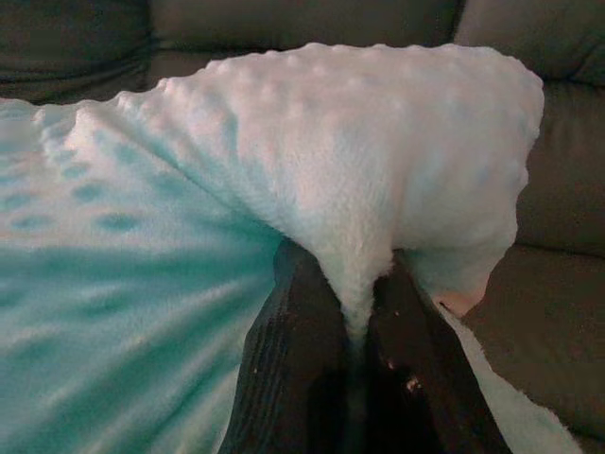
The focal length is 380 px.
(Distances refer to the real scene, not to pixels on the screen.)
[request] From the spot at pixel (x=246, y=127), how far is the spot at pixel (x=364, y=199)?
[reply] 4.3 cm.
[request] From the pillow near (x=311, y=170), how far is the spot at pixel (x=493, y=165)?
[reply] 5.8 cm.
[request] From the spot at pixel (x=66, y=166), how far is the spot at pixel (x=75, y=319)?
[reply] 6.2 cm.
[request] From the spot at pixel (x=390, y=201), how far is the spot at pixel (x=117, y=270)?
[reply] 6.8 cm.
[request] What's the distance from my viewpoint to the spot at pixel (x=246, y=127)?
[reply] 10.1 cm.
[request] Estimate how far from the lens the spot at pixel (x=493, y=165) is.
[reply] 10.6 cm.
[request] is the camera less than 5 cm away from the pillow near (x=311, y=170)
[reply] No.
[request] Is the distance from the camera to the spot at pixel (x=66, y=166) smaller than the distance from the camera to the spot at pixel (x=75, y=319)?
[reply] No.
